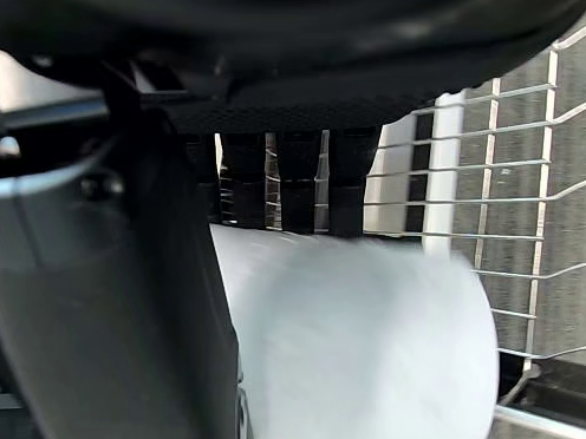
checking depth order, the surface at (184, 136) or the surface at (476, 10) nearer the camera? surface at (476, 10)
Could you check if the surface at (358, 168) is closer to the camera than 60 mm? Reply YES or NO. NO.
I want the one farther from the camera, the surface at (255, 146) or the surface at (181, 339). surface at (255, 146)
